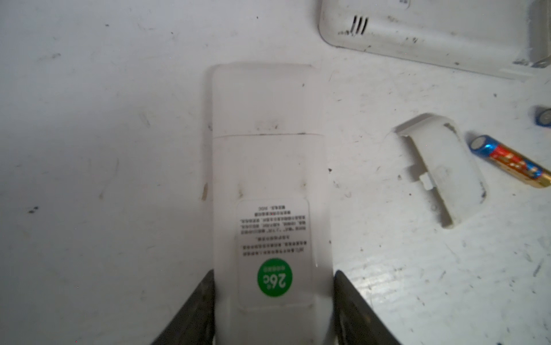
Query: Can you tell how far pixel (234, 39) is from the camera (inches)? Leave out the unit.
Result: 3.9
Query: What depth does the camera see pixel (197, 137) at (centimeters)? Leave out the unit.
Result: 9.6
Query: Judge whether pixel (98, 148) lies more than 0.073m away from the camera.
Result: yep
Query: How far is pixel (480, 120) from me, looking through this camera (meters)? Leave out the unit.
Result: 0.103
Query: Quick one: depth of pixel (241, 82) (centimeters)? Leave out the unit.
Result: 8.8
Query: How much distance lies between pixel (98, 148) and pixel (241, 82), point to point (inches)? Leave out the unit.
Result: 3.0
